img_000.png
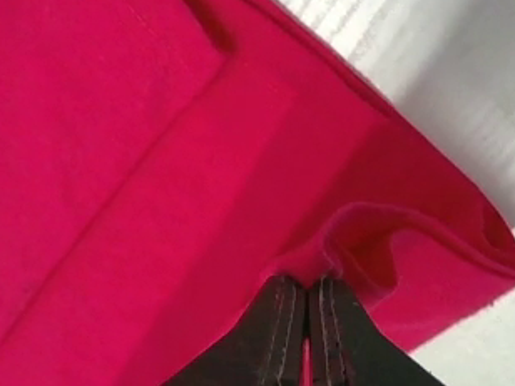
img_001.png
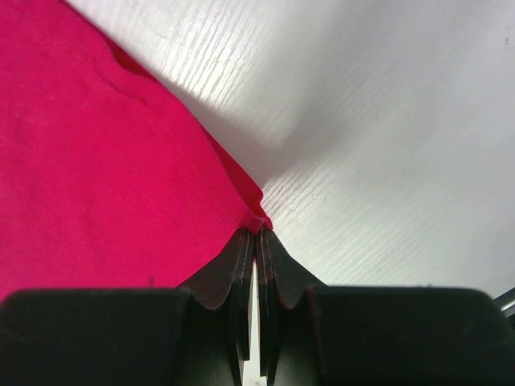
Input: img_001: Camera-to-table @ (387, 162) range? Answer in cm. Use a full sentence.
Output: Along the camera's viewing axis, the table @ (387, 162) is 15.9 cm out.
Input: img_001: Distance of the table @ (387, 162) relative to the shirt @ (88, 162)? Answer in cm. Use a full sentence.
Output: The distance from the shirt @ (88, 162) to the table @ (387, 162) is 15.7 cm.
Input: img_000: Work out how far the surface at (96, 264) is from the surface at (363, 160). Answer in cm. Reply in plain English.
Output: Straight-line distance, the surface at (96, 264) to the surface at (363, 160): 11.0 cm.
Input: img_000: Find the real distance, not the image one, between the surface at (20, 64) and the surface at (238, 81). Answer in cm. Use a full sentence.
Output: As the crow flies, the surface at (20, 64) to the surface at (238, 81) is 7.2 cm.
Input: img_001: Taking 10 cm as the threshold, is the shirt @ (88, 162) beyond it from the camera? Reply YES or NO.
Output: YES
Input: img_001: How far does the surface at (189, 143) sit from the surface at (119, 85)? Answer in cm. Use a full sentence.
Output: The vector from the surface at (119, 85) to the surface at (189, 143) has a length of 4.2 cm.
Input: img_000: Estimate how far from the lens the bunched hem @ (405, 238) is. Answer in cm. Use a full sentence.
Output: The estimated depth of the bunched hem @ (405, 238) from the camera is 18.6 cm.
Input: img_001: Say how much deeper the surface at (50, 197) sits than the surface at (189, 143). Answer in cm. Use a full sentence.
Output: The distance from the camera to the surface at (50, 197) minus the distance to the surface at (189, 143) comes out to 2.6 cm.
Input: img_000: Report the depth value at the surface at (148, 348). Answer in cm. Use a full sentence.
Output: From the lens, the surface at (148, 348) is about 25.3 cm away.
